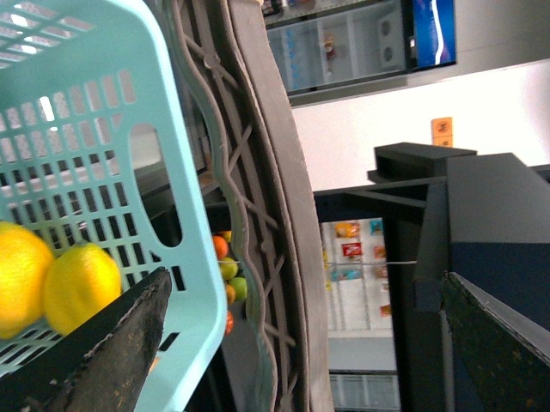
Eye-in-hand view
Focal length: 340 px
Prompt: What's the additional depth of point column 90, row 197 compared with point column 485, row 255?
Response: 1.7 inches

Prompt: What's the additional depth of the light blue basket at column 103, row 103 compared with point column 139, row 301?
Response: 7.9 inches

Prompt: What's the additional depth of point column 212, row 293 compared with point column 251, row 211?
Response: 9.0 inches

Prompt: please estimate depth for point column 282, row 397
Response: 3.7 inches

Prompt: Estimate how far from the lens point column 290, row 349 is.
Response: 3.7 inches

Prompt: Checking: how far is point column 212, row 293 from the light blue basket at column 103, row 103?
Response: 7.4 inches

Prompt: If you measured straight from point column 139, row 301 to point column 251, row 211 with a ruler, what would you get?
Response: 1.3 inches

